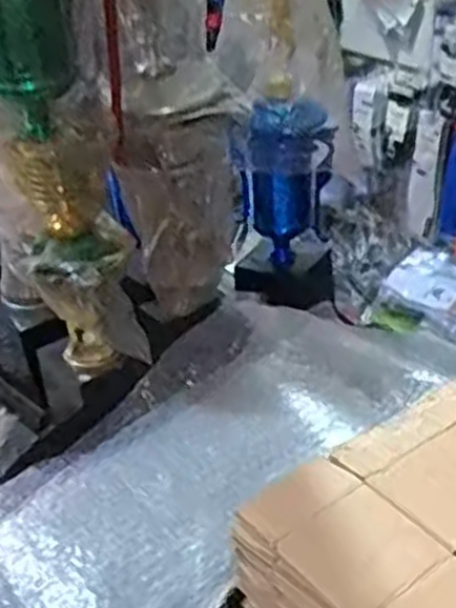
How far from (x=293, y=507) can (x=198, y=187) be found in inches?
12.04

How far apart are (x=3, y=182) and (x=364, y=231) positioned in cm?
216.7

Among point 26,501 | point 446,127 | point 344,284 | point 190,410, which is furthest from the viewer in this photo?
point 344,284

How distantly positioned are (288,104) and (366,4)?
1939 millimetres

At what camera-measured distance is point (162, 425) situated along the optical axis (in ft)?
2.293

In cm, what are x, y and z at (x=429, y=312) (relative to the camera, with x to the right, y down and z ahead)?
(61.0, 2.6, 241.5)

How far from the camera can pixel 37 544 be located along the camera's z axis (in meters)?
0.598

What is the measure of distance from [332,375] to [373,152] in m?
1.978

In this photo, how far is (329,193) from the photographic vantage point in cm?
266.4

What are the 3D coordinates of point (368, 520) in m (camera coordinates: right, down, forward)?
(0.085, 0.131, 0.472)

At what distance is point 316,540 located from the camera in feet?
1.546

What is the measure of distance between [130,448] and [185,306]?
0.462 feet

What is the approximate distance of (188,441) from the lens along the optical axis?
67.5 cm

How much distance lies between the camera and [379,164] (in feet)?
8.582

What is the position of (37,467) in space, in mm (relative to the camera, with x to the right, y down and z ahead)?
(-156, 136, 673)

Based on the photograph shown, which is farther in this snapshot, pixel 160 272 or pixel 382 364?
pixel 160 272

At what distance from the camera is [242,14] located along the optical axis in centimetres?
72.8

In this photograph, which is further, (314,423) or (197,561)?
(314,423)

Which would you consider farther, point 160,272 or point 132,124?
point 160,272

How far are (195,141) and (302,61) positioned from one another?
17.3cm

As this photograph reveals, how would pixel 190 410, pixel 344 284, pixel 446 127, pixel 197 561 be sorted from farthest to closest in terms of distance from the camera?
1. pixel 344 284
2. pixel 446 127
3. pixel 190 410
4. pixel 197 561

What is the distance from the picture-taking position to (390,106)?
8.307ft

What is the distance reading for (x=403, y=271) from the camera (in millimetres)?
2621
